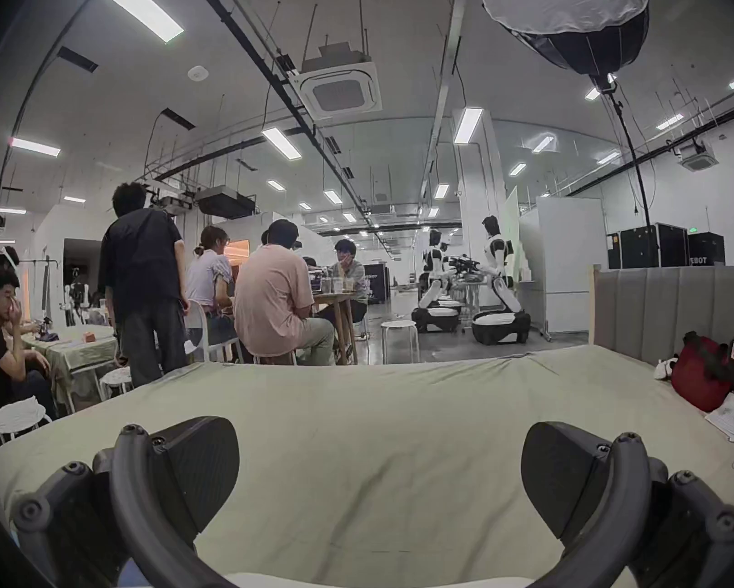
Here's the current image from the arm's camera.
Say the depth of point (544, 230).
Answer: Approximately 2573 mm.
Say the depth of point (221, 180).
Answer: Approximately 6096 mm.
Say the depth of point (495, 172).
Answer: Approximately 5190 mm.
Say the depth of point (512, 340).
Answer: Approximately 2669 mm.
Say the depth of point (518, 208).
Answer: Approximately 3193 mm.
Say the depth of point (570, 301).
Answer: Approximately 2525 mm.
